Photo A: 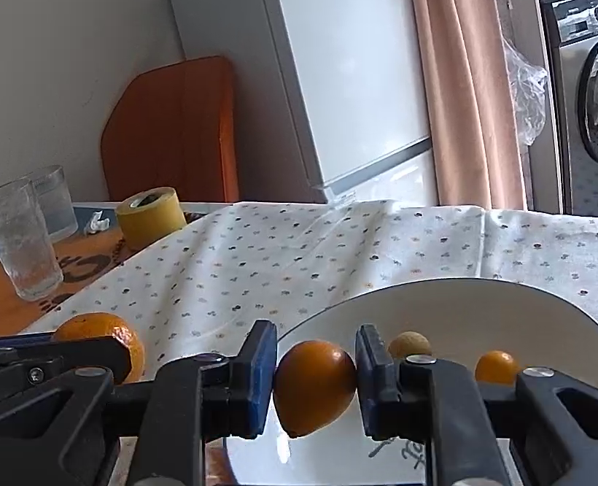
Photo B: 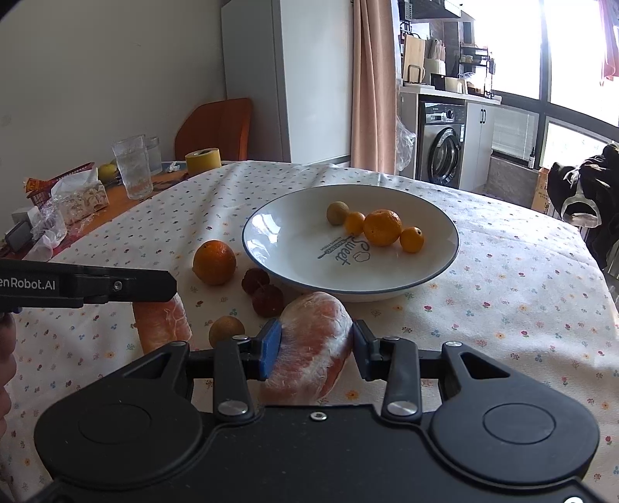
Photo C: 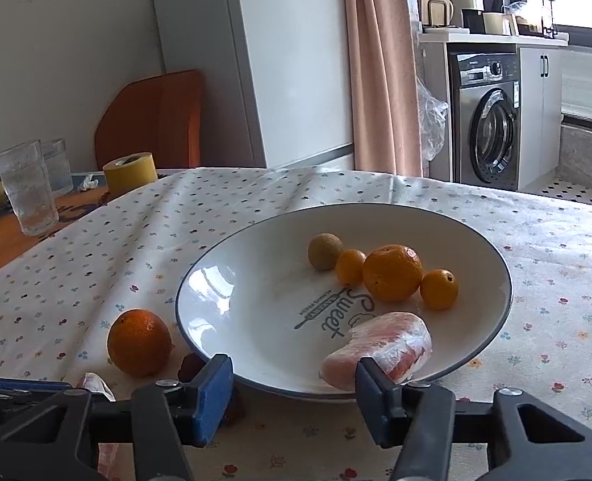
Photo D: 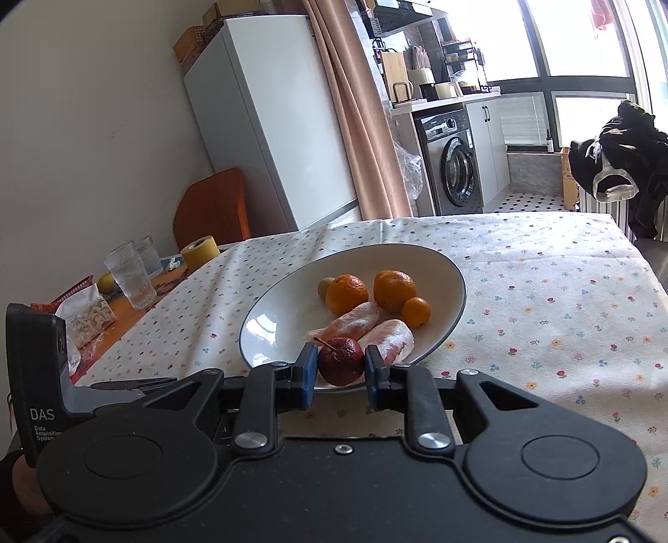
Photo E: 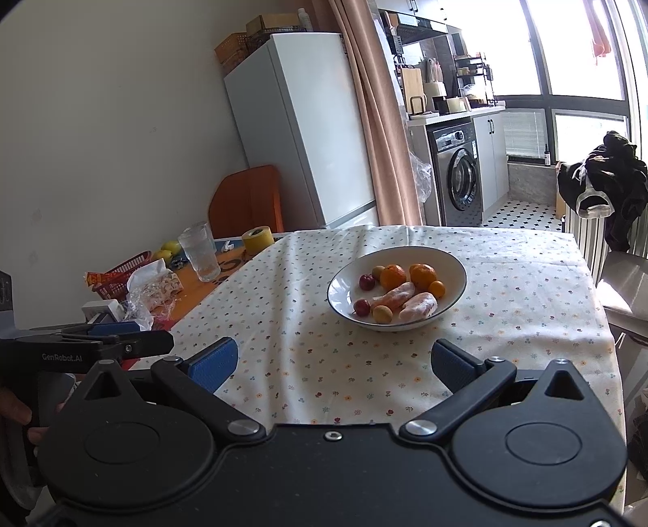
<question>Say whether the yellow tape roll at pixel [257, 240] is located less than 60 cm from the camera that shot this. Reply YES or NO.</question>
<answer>NO.</answer>
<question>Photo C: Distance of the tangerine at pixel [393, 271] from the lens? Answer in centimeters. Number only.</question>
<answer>26.4</answer>
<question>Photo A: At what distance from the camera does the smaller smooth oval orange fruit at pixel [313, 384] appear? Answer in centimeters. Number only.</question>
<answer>12.1</answer>
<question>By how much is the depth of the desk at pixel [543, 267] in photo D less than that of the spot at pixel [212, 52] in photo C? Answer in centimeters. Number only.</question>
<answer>81.3</answer>
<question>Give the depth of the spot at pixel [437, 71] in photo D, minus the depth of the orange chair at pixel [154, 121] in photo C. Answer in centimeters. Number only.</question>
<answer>103.7</answer>
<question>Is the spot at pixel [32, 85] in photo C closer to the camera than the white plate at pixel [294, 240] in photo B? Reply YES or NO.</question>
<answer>NO.</answer>
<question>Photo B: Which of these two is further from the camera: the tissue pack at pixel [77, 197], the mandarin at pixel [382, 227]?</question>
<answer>tissue pack</answer>
